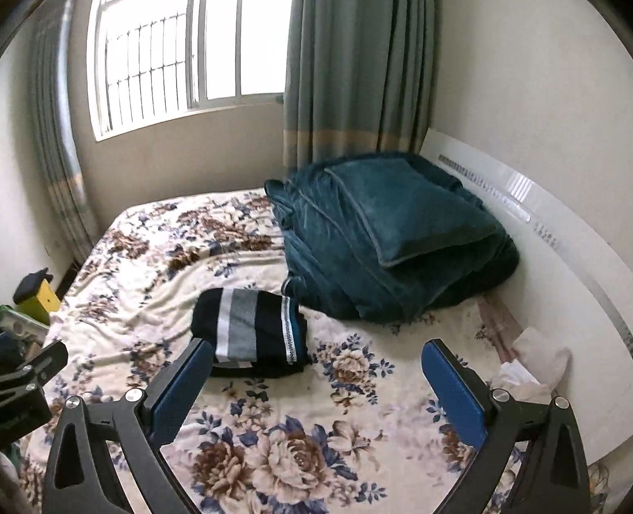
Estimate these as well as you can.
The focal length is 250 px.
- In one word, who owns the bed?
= Unknown
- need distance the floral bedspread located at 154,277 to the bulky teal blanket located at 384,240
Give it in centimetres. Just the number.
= 77.4
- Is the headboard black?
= No, it's white.
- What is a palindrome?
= A palindrome is a word or phrase that reads the same backwards as forwards.
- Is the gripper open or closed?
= It's open.
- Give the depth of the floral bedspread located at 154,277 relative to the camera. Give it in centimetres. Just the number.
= 77.8
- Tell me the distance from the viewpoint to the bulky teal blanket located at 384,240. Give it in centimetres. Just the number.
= 59.2
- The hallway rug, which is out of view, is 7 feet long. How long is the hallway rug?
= 7 feet.
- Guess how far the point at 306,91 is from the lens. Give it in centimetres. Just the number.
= 114.4
